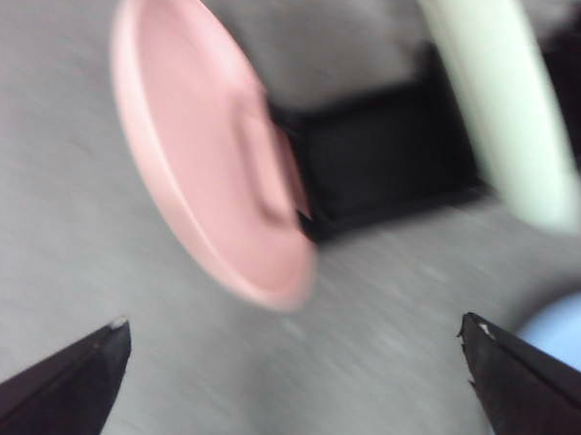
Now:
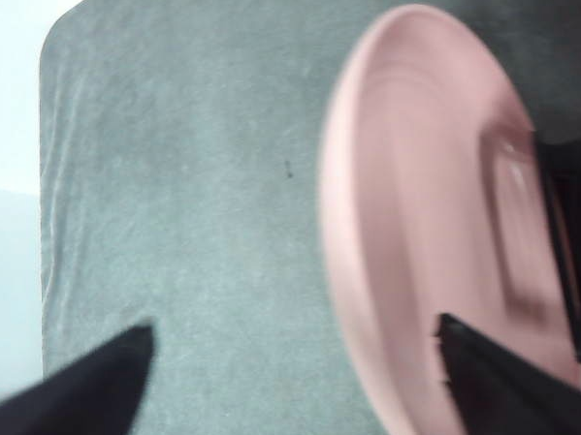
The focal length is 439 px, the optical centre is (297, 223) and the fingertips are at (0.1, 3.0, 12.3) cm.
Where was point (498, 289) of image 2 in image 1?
[251, 204]
